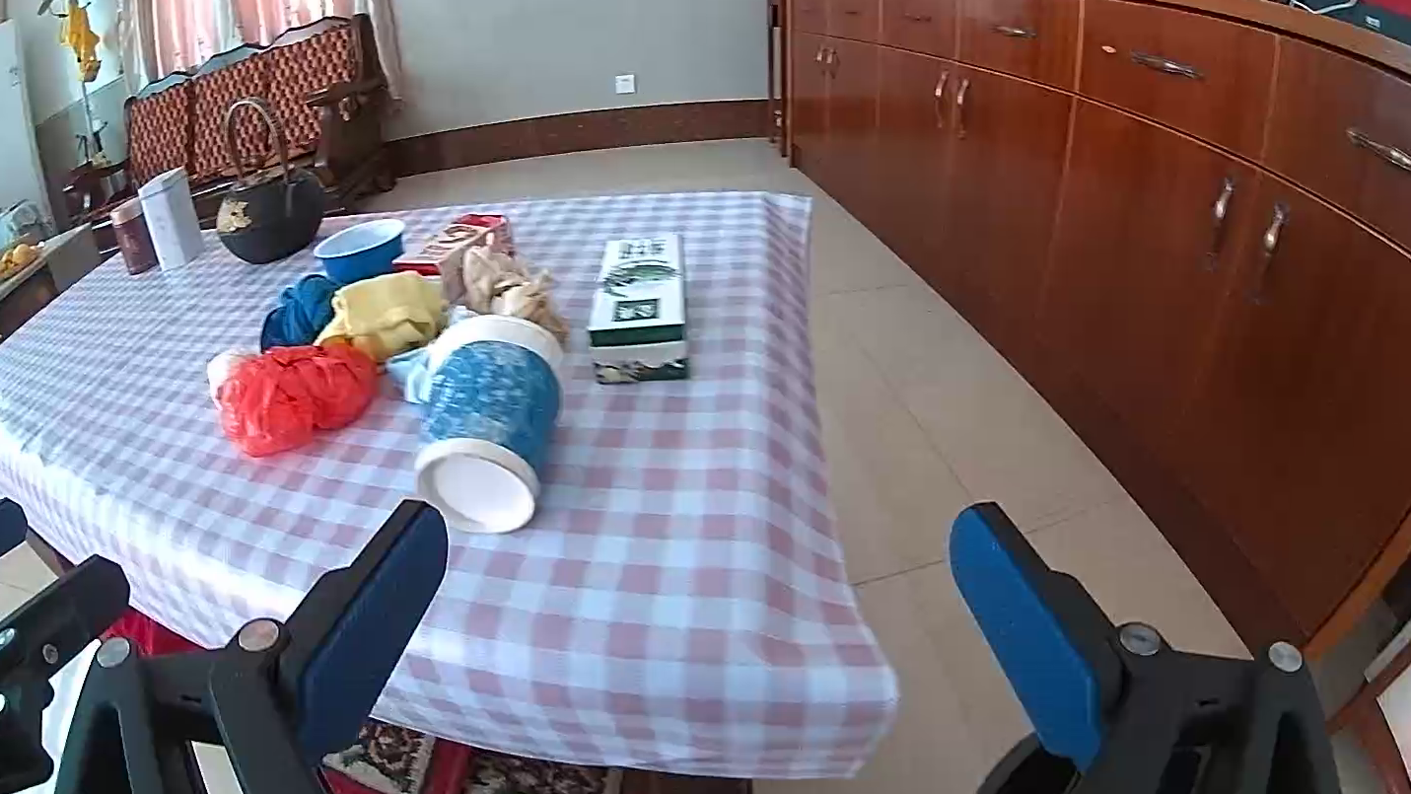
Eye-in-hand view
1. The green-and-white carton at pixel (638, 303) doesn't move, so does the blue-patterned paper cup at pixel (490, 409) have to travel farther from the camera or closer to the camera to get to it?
Farther
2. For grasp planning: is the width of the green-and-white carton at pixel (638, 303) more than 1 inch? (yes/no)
Yes
